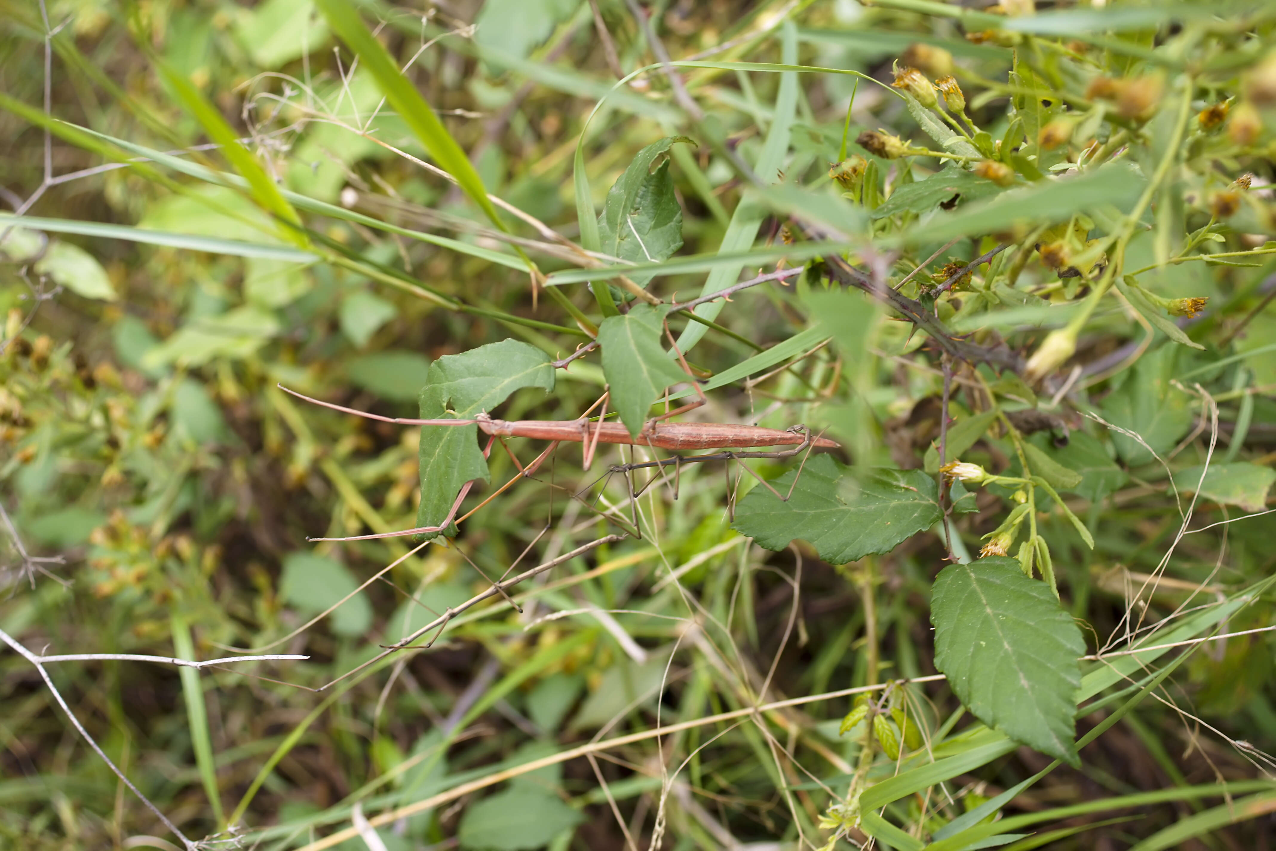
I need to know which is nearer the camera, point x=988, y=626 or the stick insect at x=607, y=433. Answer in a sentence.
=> Checking point x=988, y=626 against the stick insect at x=607, y=433, the one with less depth is point x=988, y=626.
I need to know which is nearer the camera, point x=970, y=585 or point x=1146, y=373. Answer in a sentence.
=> Checking point x=970, y=585 against point x=1146, y=373, the one with less depth is point x=970, y=585.
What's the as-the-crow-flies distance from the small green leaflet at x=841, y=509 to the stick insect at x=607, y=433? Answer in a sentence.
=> The distance of the small green leaflet at x=841, y=509 from the stick insect at x=607, y=433 is about 6.8 cm.
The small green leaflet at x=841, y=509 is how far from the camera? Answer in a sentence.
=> From the lens, the small green leaflet at x=841, y=509 is about 22.0 cm away.
